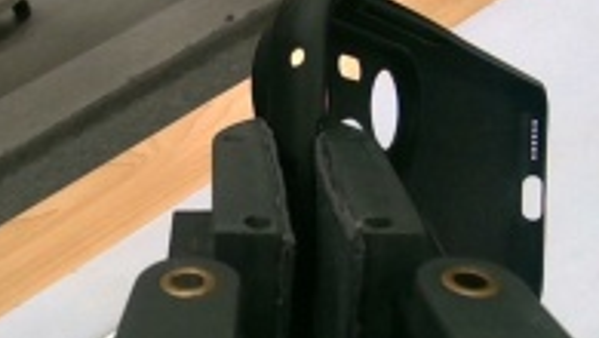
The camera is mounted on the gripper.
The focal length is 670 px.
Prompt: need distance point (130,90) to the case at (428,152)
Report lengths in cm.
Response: 143.2 centimetres

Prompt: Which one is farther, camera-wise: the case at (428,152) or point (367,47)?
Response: the case at (428,152)

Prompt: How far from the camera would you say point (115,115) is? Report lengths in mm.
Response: 1489 millimetres

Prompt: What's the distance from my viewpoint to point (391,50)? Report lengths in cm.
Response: 16.3 centimetres

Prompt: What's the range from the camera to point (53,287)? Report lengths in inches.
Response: 16.6 inches

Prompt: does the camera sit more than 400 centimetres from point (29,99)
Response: nope

